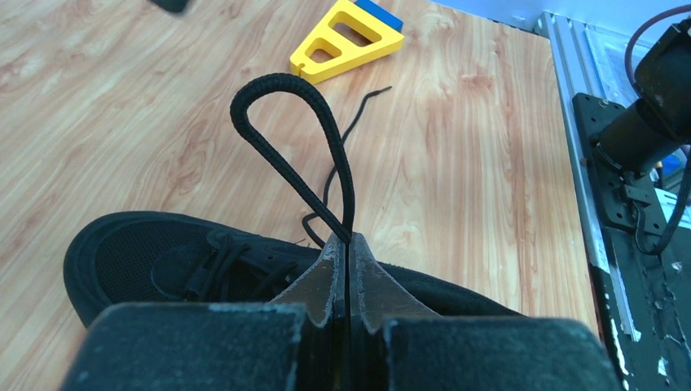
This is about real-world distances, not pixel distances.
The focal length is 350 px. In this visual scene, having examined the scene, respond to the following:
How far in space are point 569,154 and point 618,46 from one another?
0.30m

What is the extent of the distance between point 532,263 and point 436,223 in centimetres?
9.2

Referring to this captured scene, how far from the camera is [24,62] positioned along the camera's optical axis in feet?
1.06

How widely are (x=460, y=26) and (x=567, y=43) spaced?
178 mm

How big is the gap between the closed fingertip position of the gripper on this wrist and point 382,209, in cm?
16.4

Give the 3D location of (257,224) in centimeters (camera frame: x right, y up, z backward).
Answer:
(-7.5, -2.0, -28.1)

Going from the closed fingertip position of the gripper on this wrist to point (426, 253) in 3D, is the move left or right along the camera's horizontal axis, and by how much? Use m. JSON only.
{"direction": "right", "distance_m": 0.064}

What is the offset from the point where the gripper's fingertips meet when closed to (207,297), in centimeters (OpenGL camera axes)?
(-7.0, -3.1, -2.4)

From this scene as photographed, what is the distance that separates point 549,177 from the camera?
1.220 feet

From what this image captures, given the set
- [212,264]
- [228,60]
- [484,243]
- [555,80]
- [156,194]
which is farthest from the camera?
[555,80]

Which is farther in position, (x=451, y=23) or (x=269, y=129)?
(x=451, y=23)

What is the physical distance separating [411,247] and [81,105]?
31.6cm

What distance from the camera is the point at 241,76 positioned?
36.6cm

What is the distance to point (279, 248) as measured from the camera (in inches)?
7.48

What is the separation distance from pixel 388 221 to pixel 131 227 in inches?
7.46

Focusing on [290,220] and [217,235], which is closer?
[217,235]

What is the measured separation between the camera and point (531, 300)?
0.952 ft

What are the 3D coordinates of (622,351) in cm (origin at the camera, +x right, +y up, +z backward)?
(21.9, -12.4, -28.2)

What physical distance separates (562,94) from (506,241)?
0.874 ft

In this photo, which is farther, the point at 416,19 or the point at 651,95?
the point at 416,19

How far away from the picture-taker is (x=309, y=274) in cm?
9.8

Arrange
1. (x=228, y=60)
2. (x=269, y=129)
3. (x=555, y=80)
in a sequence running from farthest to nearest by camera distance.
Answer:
(x=555, y=80), (x=228, y=60), (x=269, y=129)

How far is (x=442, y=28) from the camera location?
1.609 ft

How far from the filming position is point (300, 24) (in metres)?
0.43

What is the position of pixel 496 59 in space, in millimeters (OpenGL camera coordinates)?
(195, 188, -473)

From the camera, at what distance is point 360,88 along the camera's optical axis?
39.1 cm

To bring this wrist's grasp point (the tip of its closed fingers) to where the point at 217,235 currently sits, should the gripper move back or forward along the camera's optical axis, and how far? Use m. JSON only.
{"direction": "forward", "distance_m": 0.045}
